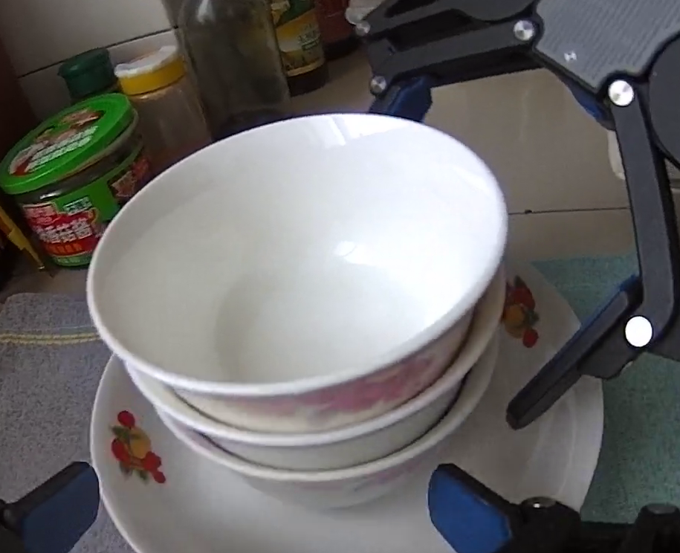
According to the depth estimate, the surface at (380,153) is 17.3 cm from the camera.
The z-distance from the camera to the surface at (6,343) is 28.3 cm.
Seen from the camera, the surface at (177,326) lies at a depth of 14.9 cm.
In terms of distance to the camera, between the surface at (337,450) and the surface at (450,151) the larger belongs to the surface at (450,151).
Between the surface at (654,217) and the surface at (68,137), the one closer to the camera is the surface at (654,217).
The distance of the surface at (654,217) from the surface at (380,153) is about 8.6 cm.
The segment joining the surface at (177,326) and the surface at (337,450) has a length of 5.9 cm.
